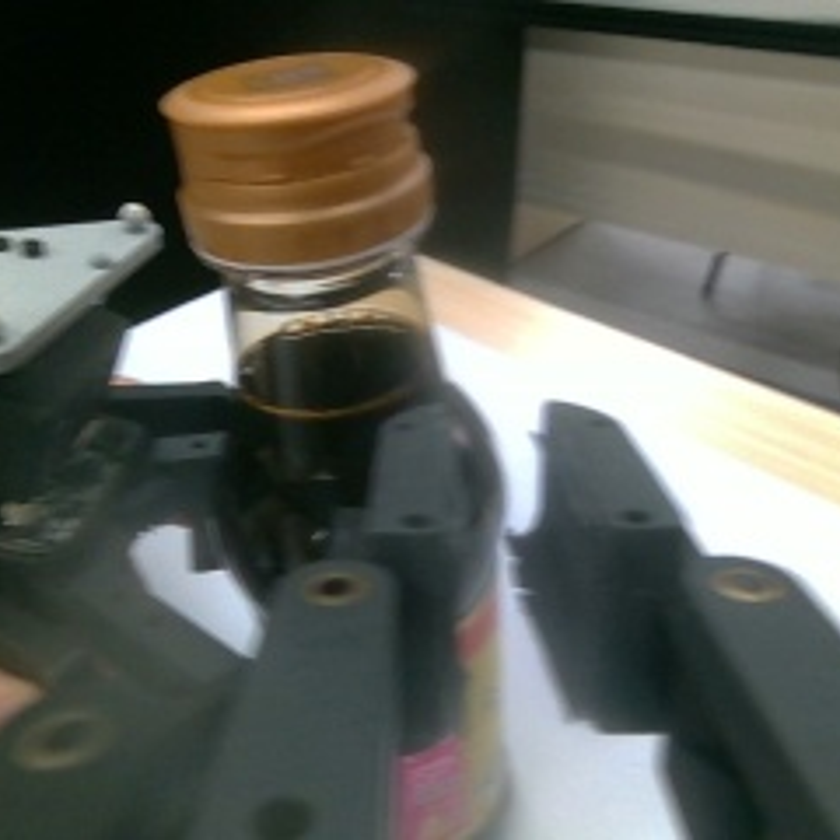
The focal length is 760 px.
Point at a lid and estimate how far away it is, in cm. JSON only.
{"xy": [302, 166], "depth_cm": 10.9}
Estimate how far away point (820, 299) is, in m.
1.800
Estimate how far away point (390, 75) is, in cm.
11.4
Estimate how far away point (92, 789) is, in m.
0.052
